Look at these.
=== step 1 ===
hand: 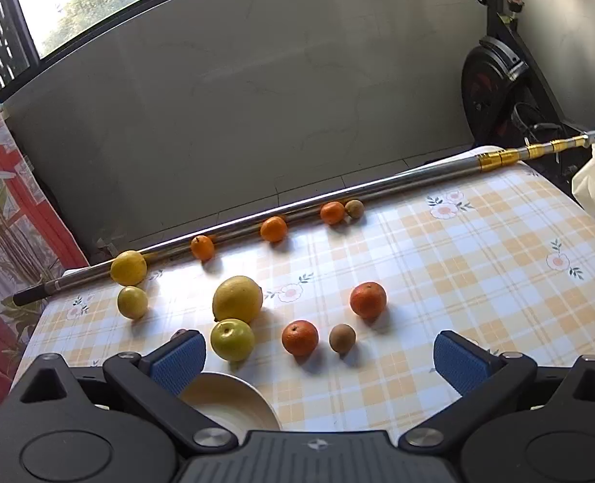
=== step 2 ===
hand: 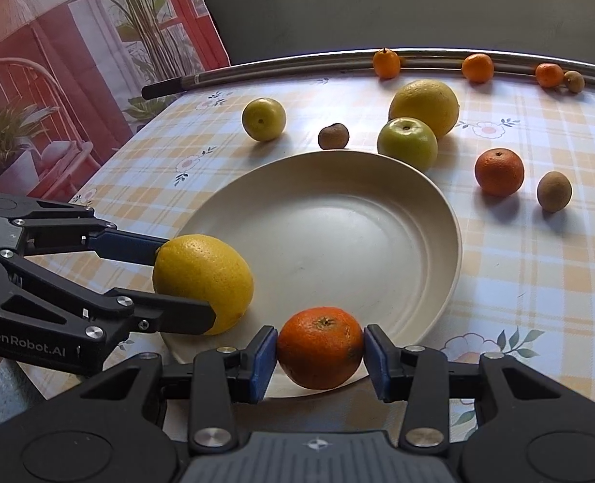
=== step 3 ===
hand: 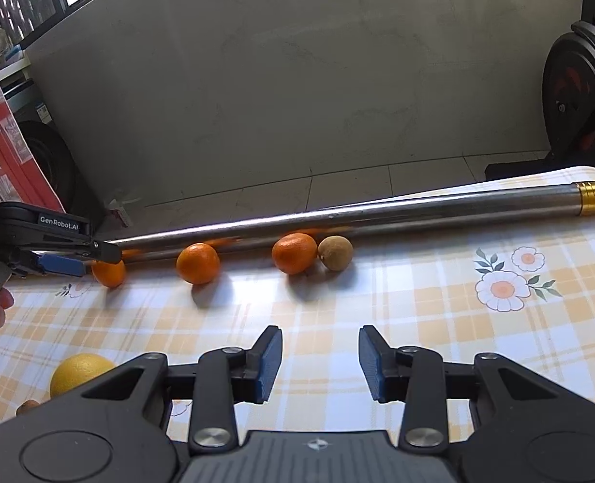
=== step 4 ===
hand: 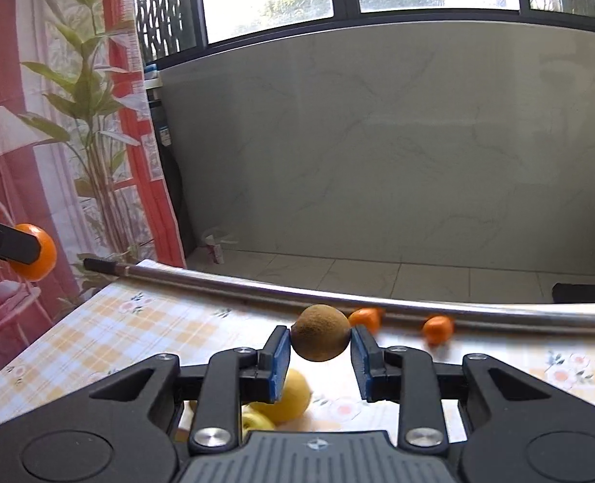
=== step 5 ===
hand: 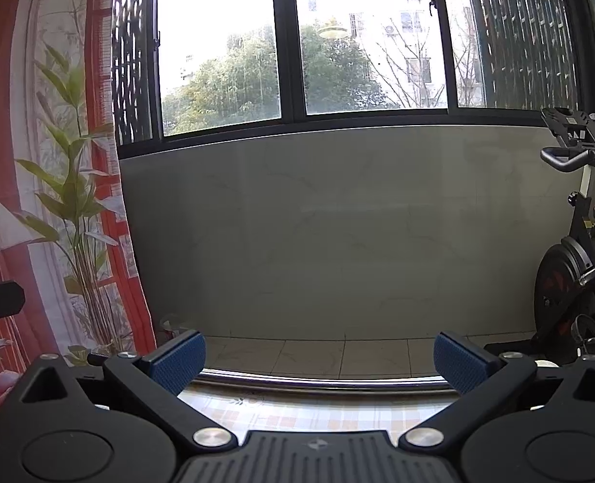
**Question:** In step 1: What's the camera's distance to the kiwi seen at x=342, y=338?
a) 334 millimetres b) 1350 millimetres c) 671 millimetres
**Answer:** a) 334 millimetres

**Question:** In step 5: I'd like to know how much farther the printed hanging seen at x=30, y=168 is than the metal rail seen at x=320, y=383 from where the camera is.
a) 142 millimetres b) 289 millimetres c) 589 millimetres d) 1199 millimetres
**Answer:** a) 142 millimetres

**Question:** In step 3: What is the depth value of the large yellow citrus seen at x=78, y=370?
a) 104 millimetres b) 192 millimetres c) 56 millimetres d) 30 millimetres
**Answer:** b) 192 millimetres

